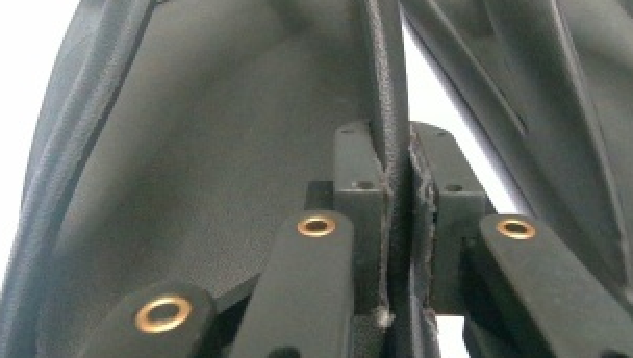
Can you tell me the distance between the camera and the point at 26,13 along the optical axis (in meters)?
0.232

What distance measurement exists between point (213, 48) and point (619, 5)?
19.1cm

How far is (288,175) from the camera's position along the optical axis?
5.17 inches

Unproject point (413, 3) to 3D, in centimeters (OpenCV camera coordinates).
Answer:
(4.6, -8.4, 21.1)

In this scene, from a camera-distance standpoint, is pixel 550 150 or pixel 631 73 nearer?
pixel 550 150

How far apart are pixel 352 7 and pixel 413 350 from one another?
11.8 cm

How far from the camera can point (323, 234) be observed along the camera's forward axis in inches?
2.96

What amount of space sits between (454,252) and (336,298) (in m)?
0.031

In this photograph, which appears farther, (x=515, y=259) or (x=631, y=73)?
(x=631, y=73)

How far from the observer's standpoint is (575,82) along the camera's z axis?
5.45 inches

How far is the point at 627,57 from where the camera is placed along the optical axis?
0.190 metres

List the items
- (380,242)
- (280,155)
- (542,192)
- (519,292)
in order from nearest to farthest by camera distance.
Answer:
(519,292), (380,242), (280,155), (542,192)

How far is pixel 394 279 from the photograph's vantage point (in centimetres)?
9.3

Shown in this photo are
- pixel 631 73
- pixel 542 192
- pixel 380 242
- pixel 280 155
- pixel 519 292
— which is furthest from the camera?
pixel 631 73

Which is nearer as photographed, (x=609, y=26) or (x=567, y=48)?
(x=567, y=48)

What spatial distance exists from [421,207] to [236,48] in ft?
0.328

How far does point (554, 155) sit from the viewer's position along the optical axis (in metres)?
0.150

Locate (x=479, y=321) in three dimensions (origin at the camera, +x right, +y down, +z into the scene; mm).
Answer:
(28, 24, 75)

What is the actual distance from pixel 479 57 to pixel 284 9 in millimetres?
82

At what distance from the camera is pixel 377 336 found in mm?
89

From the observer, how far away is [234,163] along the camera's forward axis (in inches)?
5.48

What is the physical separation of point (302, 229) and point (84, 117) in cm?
5.5

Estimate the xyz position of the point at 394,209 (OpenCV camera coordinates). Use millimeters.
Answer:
(17, 6, 94)
